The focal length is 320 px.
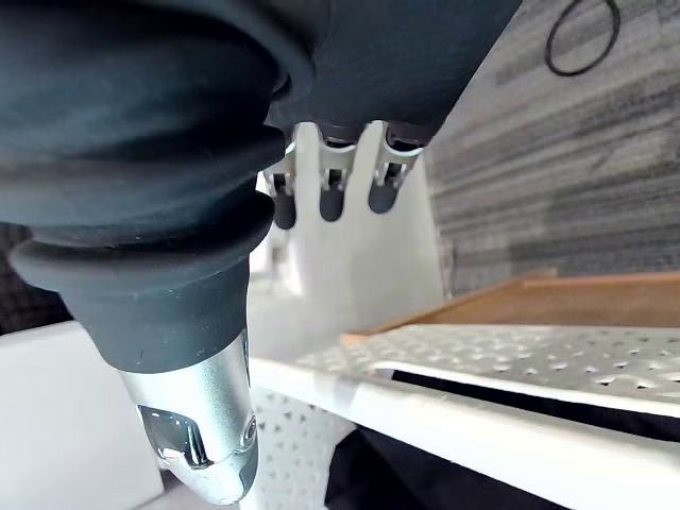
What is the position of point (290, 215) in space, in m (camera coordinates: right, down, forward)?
(-0.022, -0.029, 0.177)

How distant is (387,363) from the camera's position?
193mm

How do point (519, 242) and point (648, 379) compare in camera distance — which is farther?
point (519, 242)

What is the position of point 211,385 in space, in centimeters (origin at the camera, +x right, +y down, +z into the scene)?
(-2.5, 2.4, 6.7)

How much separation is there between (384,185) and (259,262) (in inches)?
10.74

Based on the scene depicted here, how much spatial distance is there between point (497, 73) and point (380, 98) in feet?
1.896

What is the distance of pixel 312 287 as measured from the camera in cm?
46.8

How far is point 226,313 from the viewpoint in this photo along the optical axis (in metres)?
0.064

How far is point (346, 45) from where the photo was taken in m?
0.076

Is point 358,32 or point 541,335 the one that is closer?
point 358,32

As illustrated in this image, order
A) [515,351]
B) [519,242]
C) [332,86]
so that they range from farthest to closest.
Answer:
[519,242]
[515,351]
[332,86]

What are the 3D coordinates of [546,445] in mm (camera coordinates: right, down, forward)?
(67, 55, 99)

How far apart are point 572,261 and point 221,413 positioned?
1.934 ft

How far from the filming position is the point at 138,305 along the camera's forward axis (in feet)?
0.178

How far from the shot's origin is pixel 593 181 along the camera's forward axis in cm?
46.0

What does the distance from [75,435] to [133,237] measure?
0.365 meters

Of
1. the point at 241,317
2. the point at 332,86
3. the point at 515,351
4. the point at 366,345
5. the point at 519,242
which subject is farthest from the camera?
the point at 519,242

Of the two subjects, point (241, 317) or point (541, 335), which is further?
point (541, 335)

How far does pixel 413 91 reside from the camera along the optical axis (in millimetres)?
100

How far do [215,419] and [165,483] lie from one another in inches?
14.33

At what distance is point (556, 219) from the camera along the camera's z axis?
0.506 meters

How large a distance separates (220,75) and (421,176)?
2.204 ft

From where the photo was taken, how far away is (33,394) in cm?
28.7
